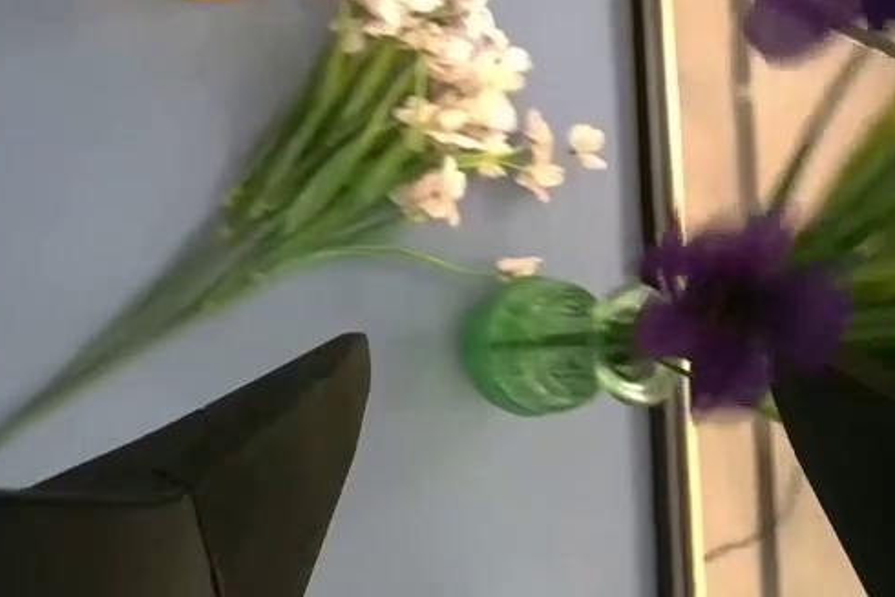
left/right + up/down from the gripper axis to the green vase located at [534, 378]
left by 0.3 in, down by 3.7 in
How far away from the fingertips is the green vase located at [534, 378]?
6.9 in
